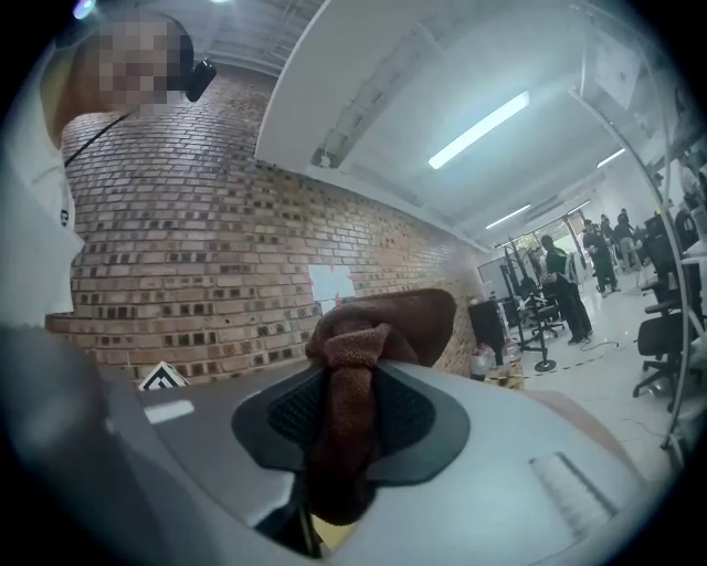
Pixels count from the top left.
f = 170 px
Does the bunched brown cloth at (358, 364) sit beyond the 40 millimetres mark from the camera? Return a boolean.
true

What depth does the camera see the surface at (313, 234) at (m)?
1.05 metres from the camera.

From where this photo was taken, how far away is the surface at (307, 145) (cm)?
It's 98 centimetres away.

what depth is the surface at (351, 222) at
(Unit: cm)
That's 132 centimetres.

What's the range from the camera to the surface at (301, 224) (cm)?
102 centimetres from the camera.

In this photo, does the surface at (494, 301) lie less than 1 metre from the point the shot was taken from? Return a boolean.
false

